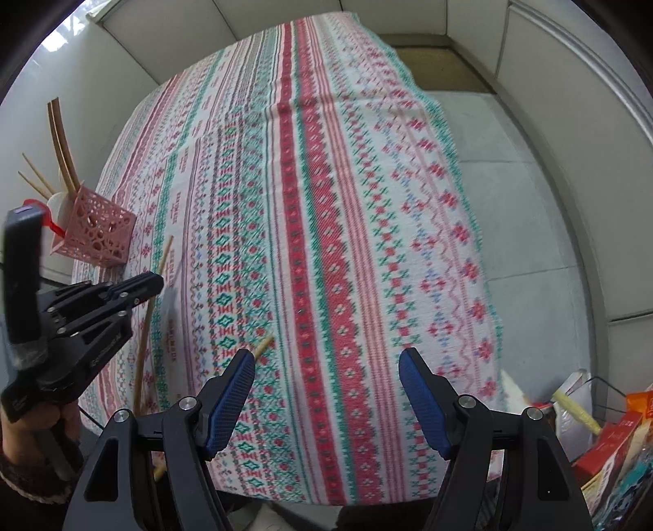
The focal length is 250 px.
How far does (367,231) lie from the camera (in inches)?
7.11

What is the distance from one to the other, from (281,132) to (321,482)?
0.317 metres

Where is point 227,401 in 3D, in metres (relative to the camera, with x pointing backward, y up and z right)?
(-0.081, -0.042, -0.037)

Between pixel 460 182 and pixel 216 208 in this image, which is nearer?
pixel 460 182

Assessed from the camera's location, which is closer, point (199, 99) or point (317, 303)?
point (317, 303)

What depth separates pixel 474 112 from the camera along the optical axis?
1.711ft

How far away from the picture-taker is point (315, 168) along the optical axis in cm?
19.9

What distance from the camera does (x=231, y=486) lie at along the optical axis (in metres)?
0.164

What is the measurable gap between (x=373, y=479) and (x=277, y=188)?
0.814ft

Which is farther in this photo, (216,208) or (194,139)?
(194,139)

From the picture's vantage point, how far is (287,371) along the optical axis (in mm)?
175

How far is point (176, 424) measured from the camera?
61mm

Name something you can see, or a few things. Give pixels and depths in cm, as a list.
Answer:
- held chopstick [144,339]: 20.9 cm

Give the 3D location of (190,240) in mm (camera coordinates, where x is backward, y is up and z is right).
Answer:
(-214, 45, -132)

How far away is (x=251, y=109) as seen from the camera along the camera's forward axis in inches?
9.44

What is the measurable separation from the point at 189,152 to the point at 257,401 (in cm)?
28.7

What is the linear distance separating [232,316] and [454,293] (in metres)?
0.168

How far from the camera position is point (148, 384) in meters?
0.198
